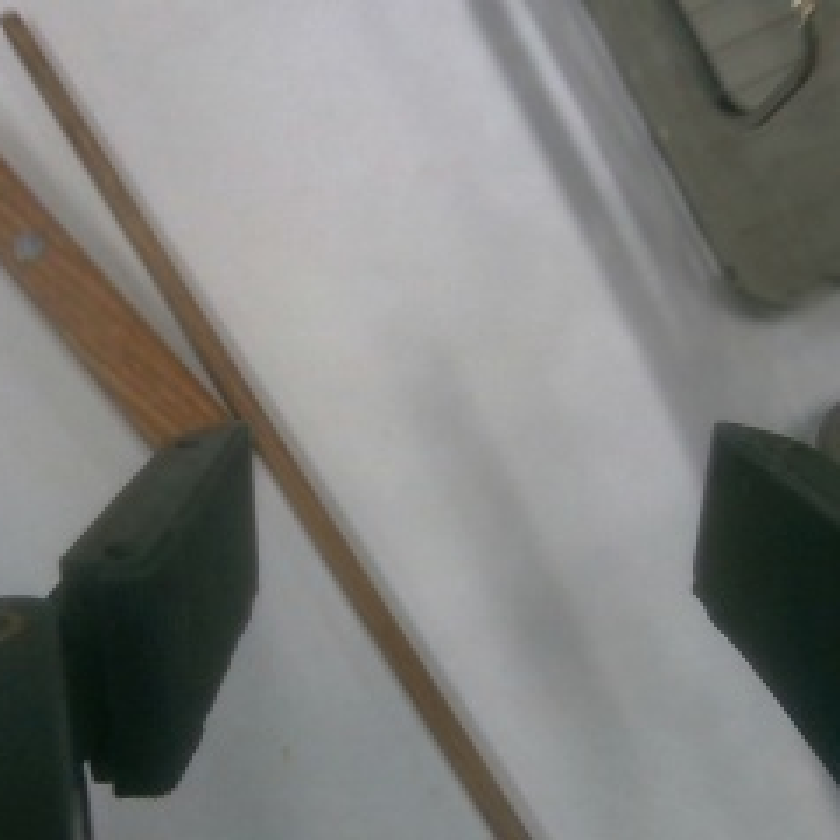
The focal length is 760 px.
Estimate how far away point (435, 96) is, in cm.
17.2
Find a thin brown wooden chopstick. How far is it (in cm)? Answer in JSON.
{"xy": [439, 712], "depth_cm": 16.3}
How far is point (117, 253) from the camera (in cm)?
16.8
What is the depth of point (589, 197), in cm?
17.1
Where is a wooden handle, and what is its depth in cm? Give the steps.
Pixel: (169, 407)
Edge pixels: (33, 300), (86, 253)
Size in the image = sqrt((86 - 33)**2 + (300 - 253)**2) = 71 px
Actual size ~ 1.4 cm
Distance from the camera = focal length * actual size / size in the image = 760 * 1.4 / 71 = 15.0 cm
